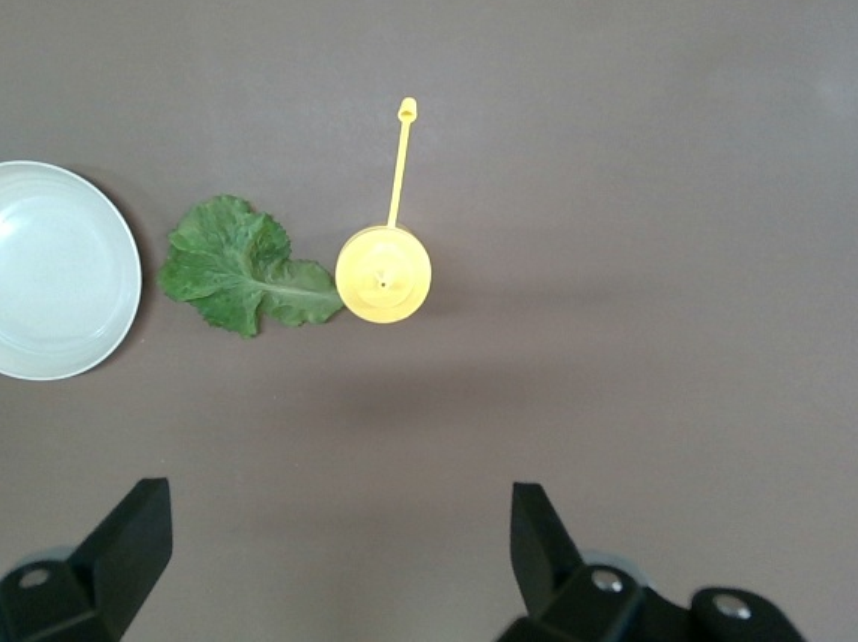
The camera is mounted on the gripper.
The lettuce at (238, 265) closer than 0.7 m to the fingertips?
=> Yes
